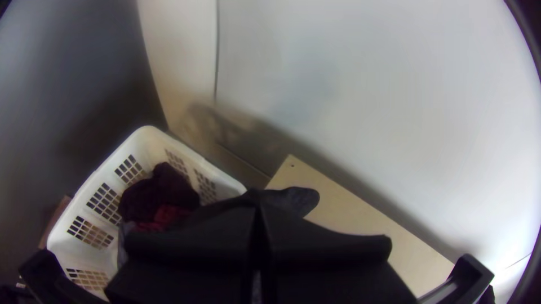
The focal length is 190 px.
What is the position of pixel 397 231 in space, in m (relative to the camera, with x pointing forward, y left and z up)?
(0.411, -0.396, -0.212)

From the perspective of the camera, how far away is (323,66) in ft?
1.349

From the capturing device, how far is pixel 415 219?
501 mm

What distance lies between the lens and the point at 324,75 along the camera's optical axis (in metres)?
0.427

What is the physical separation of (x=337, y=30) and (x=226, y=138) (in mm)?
687

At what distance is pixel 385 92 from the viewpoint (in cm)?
35.4

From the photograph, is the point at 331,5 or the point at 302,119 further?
the point at 302,119

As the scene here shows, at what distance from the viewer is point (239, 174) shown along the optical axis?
3.537ft

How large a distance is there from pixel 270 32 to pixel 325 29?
0.487ft

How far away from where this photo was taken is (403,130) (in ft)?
1.240

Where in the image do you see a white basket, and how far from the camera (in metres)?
(152, 135), 0.526 metres

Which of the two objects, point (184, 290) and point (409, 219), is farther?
point (409, 219)

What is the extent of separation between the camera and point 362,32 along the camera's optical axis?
0.297 m

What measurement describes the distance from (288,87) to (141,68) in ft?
2.919

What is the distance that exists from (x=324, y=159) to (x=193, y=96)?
2.118ft

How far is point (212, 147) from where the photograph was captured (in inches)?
42.23

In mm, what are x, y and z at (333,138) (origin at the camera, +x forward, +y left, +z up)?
(537, -224, 51)

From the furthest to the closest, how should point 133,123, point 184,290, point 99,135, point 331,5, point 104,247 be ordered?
1. point 133,123
2. point 99,135
3. point 104,247
4. point 331,5
5. point 184,290
